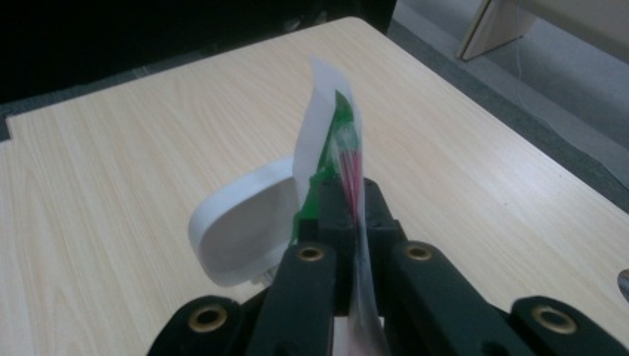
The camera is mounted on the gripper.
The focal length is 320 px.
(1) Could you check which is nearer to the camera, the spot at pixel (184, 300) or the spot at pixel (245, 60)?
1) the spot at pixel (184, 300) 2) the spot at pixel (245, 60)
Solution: 1)
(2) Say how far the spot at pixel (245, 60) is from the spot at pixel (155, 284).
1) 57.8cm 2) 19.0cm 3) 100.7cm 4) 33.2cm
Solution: 4)
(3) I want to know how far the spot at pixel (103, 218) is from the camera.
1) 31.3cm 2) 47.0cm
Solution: 1)
